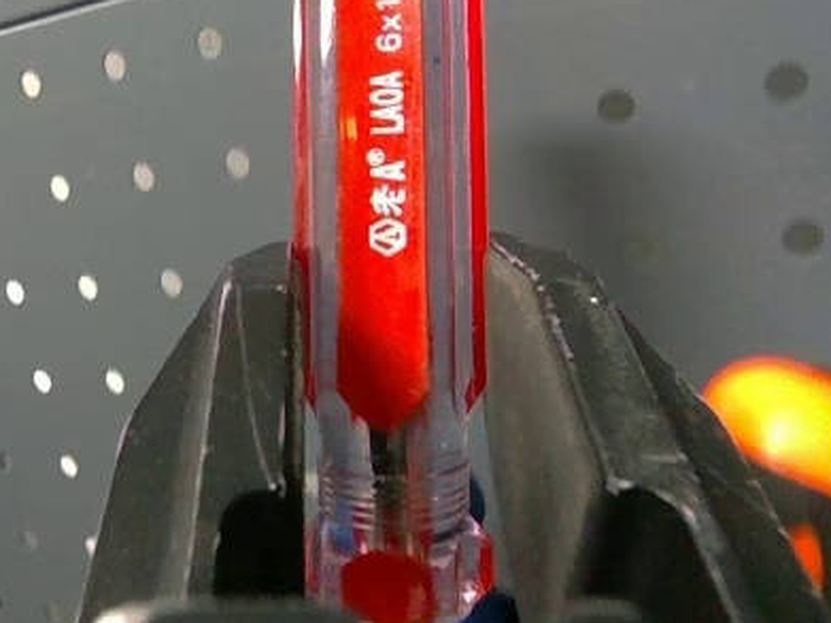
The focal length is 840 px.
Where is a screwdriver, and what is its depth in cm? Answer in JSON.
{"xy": [392, 228], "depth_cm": 9.0}
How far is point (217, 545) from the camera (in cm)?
6.0
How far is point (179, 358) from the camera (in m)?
0.082
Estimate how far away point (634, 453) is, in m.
0.065
